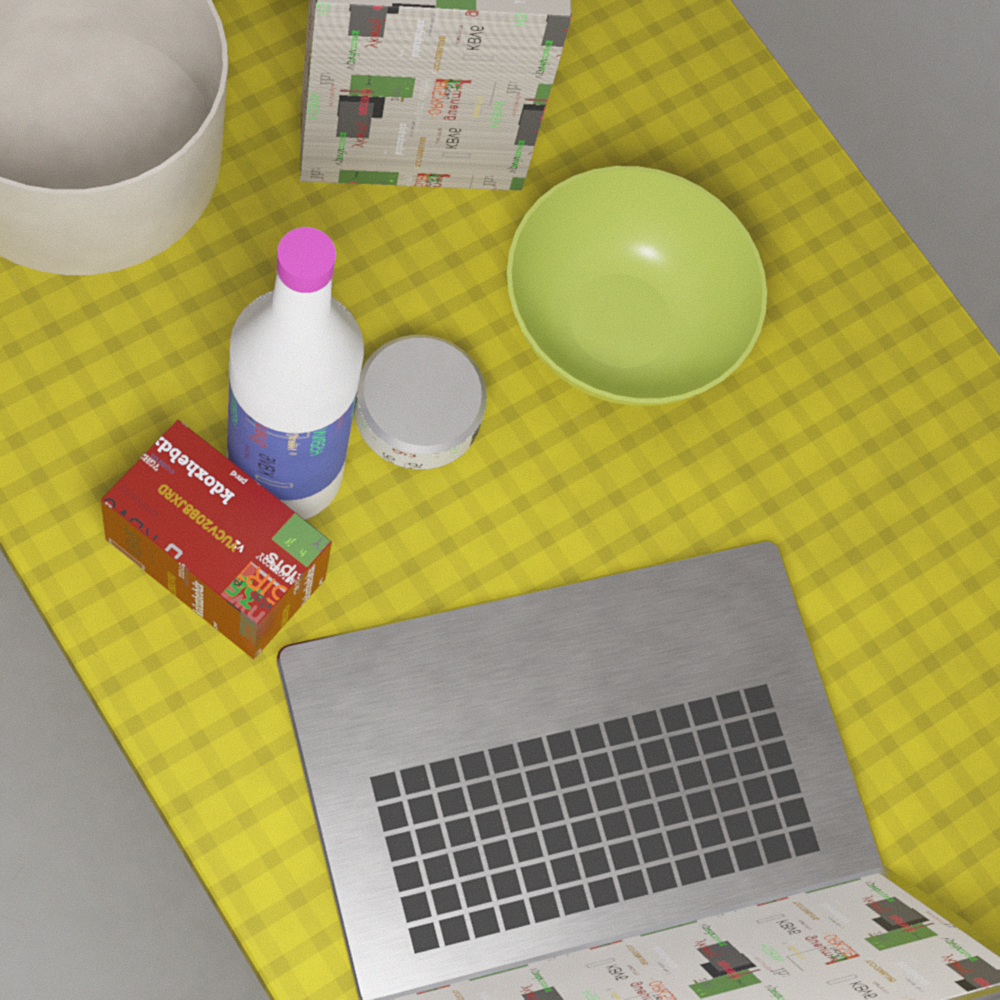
Q: Work out how far the bowl seen at (636, 285) is from the camera's viewpoint. In metres, please.
A: approximately 1.44 m
Q: what depth is the laptop seen at (609, 802) at
In metres, please.
A: approximately 1.30 m
Q: Tell me the distance from the viewpoint to the can seen at (420, 402). In metres, please.
A: approximately 1.36 m
Q: the depth at point (47, 37) (metres)?
A: approximately 1.45 m
Q: Let me check the distance from the box seen at (427, 90) to the can seen at (420, 402). In metres, please.
A: approximately 0.20 m
Q: Compared with point (68, 188), is point (771, 951) closer to the camera? Answer yes or no.
A: yes
